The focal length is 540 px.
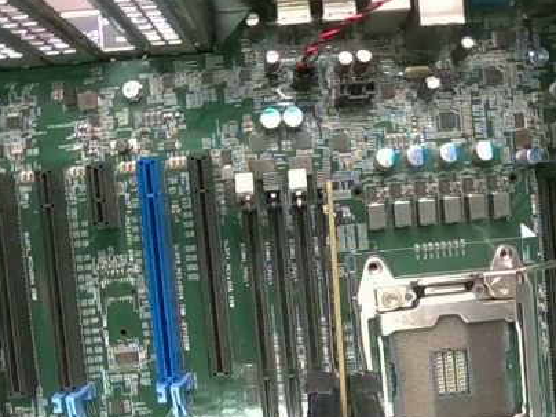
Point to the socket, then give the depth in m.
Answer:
(449, 359), 0.222 m

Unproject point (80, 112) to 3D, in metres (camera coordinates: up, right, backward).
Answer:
(0.040, -0.081, -0.229)

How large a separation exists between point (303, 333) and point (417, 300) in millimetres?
49

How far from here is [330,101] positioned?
8.90 inches

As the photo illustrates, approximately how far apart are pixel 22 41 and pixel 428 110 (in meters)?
0.16

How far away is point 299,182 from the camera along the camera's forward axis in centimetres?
20.7

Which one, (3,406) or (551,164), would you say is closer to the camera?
(551,164)

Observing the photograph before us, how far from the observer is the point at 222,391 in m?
0.23

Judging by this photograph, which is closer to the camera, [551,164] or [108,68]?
[551,164]

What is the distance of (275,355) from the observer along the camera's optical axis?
0.23 metres

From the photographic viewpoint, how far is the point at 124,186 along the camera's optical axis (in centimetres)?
22.9

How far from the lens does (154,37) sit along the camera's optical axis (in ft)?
0.67

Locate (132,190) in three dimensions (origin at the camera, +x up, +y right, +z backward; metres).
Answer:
(0.007, -0.060, -0.229)

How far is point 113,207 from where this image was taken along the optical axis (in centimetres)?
22.5

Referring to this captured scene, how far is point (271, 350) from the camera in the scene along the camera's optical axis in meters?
0.23

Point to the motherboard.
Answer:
(127, 112)

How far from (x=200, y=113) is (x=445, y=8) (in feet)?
0.34

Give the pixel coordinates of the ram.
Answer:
[335,284]

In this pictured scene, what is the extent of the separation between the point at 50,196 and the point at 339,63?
0.13 meters
